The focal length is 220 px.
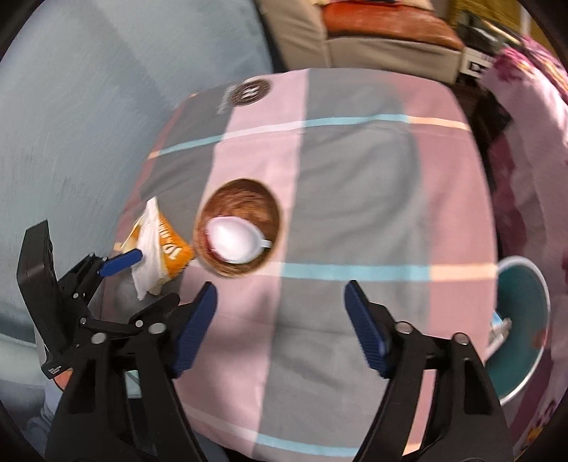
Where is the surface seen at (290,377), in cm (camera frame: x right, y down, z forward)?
(1.0, 15.0, 18.6)

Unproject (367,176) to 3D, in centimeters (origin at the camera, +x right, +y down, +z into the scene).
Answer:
(10.0, -6.1, 23.3)

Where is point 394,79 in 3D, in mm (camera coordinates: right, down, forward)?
(196, -258, 273)

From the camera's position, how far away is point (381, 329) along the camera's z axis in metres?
0.071

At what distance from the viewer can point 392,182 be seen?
221mm

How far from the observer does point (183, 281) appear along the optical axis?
0.260 metres

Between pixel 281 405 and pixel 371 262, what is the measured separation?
0.180 meters

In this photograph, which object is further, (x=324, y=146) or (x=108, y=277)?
(x=108, y=277)

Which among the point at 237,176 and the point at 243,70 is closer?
the point at 237,176

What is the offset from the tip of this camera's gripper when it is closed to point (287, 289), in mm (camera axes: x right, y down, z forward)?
(5, 25, 90)

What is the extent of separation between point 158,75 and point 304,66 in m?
0.753

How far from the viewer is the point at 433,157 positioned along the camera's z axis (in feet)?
0.700

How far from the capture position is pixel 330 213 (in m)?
0.233

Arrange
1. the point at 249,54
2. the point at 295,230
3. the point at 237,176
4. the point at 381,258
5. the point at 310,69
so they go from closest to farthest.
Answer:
the point at 381,258, the point at 295,230, the point at 237,176, the point at 310,69, the point at 249,54

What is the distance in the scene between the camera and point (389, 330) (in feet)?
0.231

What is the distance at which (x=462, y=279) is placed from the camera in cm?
16.4

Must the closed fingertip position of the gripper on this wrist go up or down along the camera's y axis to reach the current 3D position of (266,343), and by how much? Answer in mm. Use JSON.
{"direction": "down", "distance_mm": 82}

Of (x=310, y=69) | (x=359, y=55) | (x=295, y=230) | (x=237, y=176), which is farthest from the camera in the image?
(x=359, y=55)

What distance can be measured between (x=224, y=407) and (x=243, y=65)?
929 mm

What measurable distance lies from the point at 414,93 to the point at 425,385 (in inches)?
15.67

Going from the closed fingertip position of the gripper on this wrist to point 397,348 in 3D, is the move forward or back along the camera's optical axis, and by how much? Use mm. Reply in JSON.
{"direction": "back", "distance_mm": 66}

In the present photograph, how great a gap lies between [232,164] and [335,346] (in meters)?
0.266

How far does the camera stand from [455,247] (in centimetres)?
17.7

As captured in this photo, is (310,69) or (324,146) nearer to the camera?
(324,146)

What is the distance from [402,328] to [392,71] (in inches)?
43.80

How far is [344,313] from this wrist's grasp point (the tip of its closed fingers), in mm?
99

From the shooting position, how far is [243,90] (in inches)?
14.43
